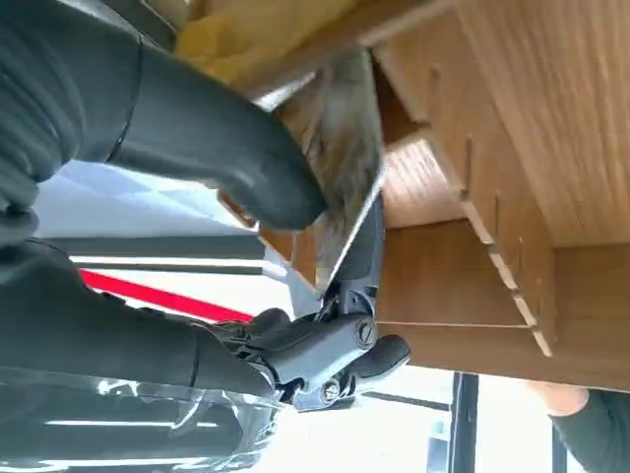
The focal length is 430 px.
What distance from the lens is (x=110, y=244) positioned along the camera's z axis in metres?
4.000

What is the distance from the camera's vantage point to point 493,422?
9.638 ft

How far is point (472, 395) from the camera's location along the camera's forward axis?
9.938ft

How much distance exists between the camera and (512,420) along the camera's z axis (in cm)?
289.3

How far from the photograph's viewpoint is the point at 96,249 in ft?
13.283

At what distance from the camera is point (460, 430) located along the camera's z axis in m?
2.958
